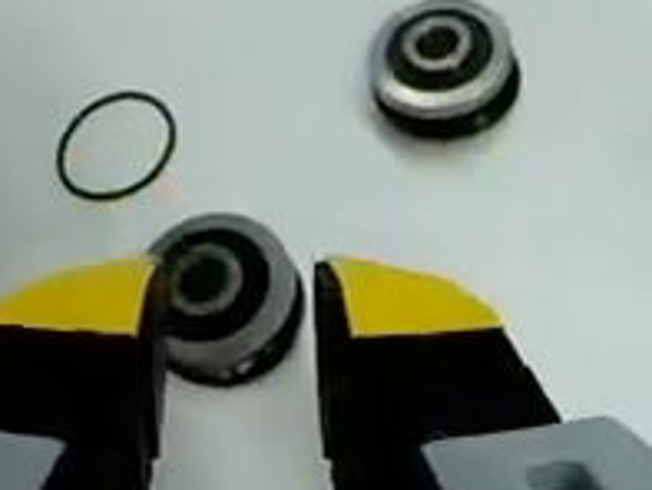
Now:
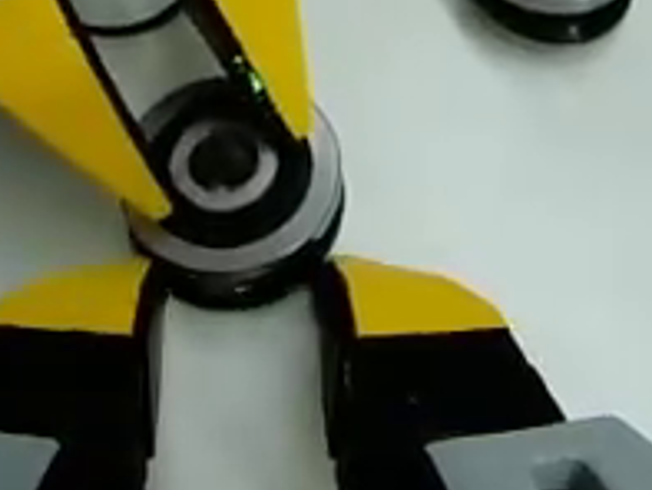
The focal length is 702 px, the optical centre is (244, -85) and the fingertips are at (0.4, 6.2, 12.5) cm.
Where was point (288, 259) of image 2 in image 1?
[267, 337]
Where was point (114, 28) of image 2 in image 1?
[112, 191]
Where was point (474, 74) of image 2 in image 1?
[401, 174]
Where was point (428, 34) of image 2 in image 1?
[361, 151]
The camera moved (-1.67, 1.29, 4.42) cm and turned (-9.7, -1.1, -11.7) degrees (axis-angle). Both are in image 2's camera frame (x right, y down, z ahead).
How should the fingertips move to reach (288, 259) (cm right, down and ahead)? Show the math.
Same point in image 1: (267, 337)
Lens distortion: too large to triangulate
Depth ≈ 10.9 cm
Right of the camera ≈ 0.7 cm
Down from the camera ≈ 5.8 cm
Offset = (right, down, depth) - fingertips = (0.7, 5.8, 10.9) - (0.4, 6.2, 12.5) = (0.3, -0.4, -1.6) cm
Between the fingers? yes
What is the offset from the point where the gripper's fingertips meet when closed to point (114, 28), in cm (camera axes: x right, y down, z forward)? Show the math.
Same point in image 1: (112, 191)
Lens distortion: too large to triangulate
Depth ≈ 17.0 cm
Right of the camera = (x - centre x) · depth / focal length = (114 - 244) · 17.0 / 702 = -3.1 cm
Down from the camera = (y - centre y) · depth / focal length = (28 - (-85)) · 17.0 / 702 = 2.7 cm
Offset = (right, down, depth) - fingertips = (-3.1, 2.7, 17.0) - (0.4, 6.2, 12.5) = (-3.5, -3.5, 4.5) cm
Between the fingers? no
